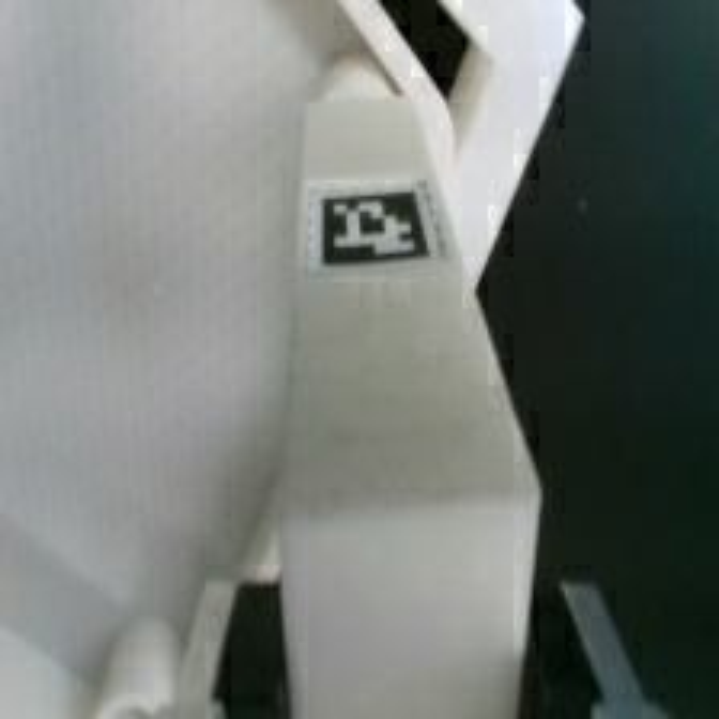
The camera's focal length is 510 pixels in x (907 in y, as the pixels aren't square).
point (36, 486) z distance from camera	20.9 centimeters
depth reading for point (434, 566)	6.6 centimeters
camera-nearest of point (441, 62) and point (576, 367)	point (441, 62)
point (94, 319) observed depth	19.4 centimeters
